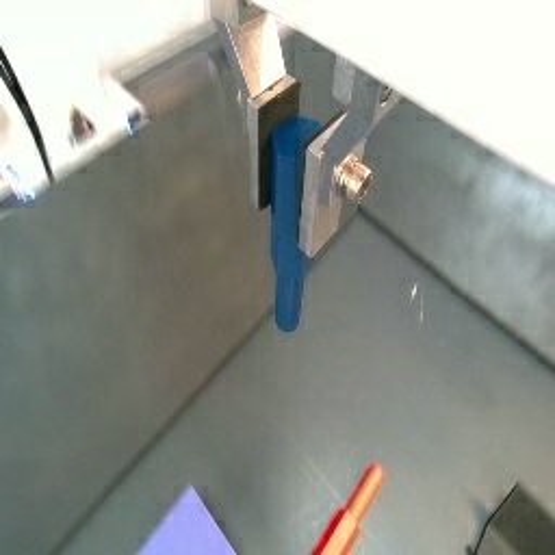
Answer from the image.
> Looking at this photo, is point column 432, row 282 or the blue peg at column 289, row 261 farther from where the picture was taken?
Point column 432, row 282
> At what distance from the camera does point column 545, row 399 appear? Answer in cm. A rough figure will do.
38 centimetres
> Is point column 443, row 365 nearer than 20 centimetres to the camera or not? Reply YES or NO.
NO
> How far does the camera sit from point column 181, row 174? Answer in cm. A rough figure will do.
35 centimetres
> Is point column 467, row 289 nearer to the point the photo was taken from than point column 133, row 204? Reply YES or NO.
NO
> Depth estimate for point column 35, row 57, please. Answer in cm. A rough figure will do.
36 centimetres
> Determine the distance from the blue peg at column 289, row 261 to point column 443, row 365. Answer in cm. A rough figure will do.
31 centimetres
